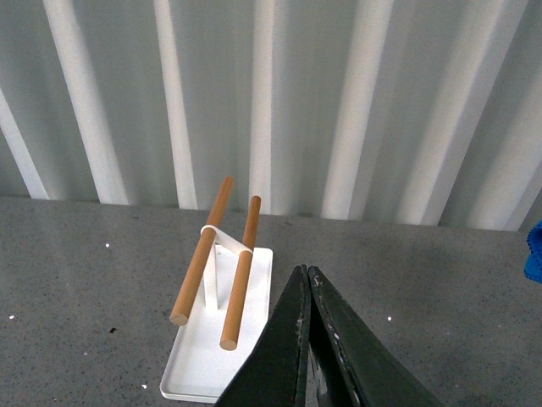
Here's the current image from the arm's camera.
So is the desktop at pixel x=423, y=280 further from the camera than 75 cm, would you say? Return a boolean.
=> false
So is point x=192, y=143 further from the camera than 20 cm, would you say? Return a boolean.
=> true
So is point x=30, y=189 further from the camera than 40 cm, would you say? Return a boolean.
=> true
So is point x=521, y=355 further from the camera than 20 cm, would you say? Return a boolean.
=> true
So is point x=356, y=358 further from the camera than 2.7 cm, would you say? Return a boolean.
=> true
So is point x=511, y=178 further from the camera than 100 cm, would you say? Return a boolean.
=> false
